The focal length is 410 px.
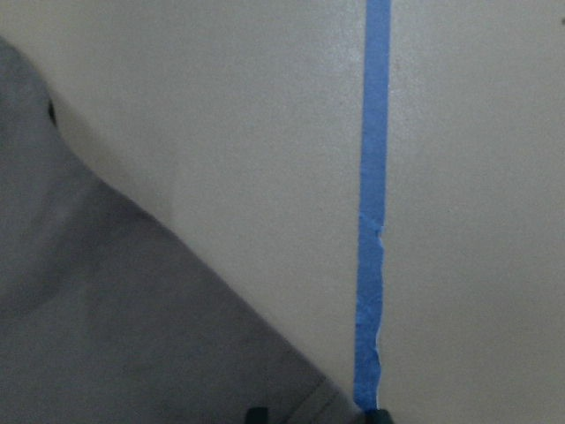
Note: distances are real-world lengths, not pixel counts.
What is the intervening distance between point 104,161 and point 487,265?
15.7cm

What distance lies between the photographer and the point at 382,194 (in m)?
0.16

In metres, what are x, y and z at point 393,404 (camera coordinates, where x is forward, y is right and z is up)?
(0.151, 0.041, -0.072)

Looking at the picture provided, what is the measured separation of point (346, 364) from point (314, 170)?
76 mm

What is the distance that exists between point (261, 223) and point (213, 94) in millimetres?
57

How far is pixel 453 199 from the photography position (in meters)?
0.16

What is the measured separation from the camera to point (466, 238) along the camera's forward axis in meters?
0.16

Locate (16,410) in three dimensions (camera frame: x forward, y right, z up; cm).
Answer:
(15.4, -10.2, -7.6)

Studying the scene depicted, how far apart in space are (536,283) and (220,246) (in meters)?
0.12

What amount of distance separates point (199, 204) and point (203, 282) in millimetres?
31

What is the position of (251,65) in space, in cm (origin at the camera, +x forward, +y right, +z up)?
(17.0, -1.4, 6.0)

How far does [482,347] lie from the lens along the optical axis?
15.2 centimetres

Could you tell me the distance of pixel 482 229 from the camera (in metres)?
0.16

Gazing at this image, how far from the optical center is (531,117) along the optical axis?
0.16m

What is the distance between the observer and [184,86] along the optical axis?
170 mm

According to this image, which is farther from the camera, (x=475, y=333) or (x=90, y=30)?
(x=90, y=30)

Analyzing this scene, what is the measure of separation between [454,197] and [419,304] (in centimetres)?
4.4

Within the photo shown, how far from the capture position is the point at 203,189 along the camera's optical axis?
0.16 metres

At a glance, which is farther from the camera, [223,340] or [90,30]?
[90,30]

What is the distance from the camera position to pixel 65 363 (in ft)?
0.51
